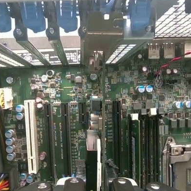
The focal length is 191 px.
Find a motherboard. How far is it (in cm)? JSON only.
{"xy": [164, 86], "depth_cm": 23.2}
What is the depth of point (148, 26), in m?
0.119
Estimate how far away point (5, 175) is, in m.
0.210
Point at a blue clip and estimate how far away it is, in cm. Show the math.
Position in the image: (33, 13)
Edge pixels: (22, 19), (43, 14)
Size in the image = √((43 − 22)² + (19 − 14)²) = 22 px
True size ≈ 1.2 cm
Distance from the camera = focal length × true size ÷ size in the image = 191 × 1.2 ÷ 22 = 10.4 cm
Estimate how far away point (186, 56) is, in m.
0.203
